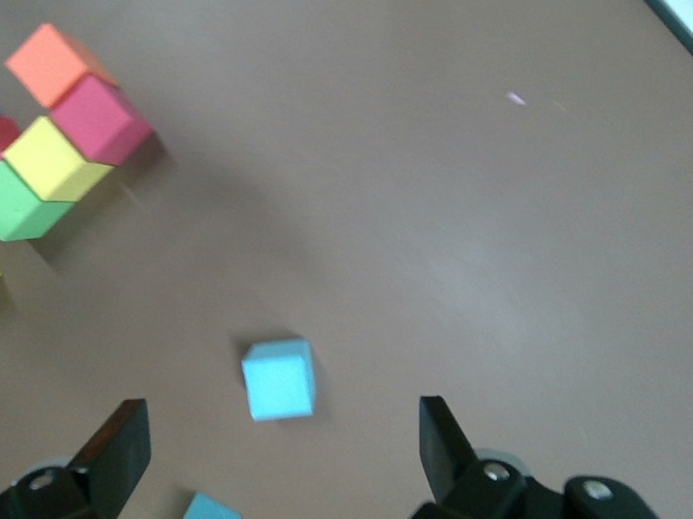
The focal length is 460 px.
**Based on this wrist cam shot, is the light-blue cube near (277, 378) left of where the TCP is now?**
Yep.

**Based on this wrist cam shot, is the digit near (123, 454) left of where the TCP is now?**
Yep.

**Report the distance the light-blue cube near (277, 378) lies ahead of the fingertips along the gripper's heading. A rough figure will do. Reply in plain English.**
The light-blue cube near (277, 378) lies ahead of the gripper tips, along the gripper axis, by 28 cm.

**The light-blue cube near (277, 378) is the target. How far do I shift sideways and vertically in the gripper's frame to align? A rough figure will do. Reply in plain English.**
In the tool frame, pointing the fingers straight at the light-blue cube near (277, 378) calls for a shift of 2 cm to the left and 11 cm down.

